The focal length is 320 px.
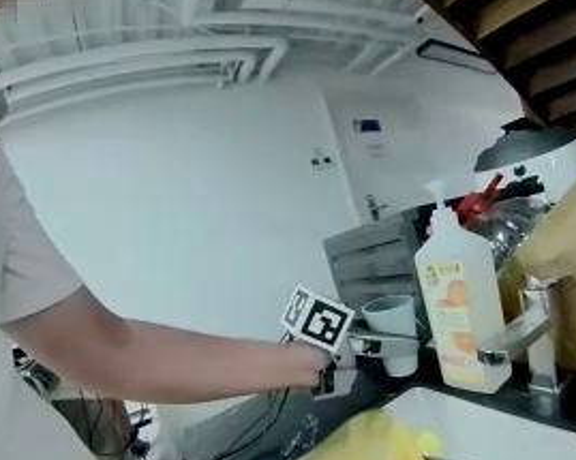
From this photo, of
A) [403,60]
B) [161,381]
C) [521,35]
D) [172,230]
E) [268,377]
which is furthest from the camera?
[403,60]

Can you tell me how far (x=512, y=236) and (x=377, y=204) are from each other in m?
2.26

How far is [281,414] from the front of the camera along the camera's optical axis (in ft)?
1.77

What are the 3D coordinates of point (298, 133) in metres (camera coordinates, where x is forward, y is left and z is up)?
(2.677, -0.067, 0.770)

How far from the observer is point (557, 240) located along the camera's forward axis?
298 mm

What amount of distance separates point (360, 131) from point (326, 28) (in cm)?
94.8

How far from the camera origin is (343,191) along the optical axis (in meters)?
2.70

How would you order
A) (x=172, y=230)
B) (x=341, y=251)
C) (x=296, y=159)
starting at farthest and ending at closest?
(x=296, y=159), (x=172, y=230), (x=341, y=251)

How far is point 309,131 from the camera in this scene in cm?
271.4

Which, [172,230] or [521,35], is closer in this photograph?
[521,35]

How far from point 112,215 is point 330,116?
1823mm

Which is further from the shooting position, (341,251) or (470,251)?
(341,251)

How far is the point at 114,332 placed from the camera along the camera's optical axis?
13.88 inches

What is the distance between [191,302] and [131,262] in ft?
1.50

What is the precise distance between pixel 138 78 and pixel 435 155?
2.65m

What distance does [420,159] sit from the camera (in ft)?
10.01

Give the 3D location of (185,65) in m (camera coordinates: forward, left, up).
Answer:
(2.229, 0.722, 1.103)

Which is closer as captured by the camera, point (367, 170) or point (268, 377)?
point (268, 377)

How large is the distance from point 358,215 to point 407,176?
27.83 inches

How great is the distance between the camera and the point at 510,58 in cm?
162.5

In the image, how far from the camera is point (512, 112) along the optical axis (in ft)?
11.71

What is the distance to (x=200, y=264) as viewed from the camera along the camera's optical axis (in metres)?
2.23

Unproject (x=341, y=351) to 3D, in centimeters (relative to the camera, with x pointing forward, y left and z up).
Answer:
(41.6, -6.7, -16.4)
